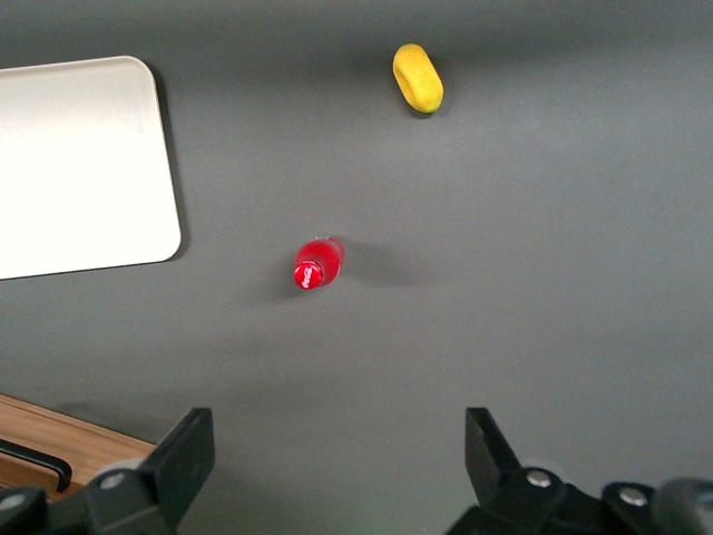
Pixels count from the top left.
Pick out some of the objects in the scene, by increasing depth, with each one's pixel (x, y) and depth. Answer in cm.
red bottle: [318, 262]; 44.6 cm
white tray: [86, 177]; 58.8 cm
wooden drawer: [86, 447]; 59.9 cm

